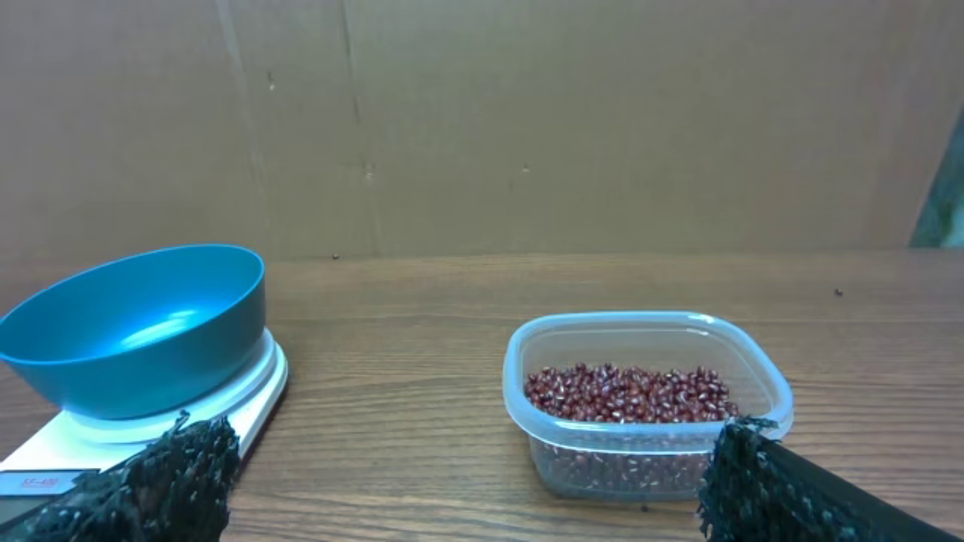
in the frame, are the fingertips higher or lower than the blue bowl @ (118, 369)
Lower
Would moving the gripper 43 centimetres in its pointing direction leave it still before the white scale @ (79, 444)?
No
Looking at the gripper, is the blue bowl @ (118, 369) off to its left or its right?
Left
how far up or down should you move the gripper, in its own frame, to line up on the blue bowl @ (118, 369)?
0.104 metres down
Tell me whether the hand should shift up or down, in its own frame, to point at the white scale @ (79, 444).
Down
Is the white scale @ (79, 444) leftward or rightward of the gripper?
Left
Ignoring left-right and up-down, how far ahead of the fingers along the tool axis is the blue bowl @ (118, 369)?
0.164 metres
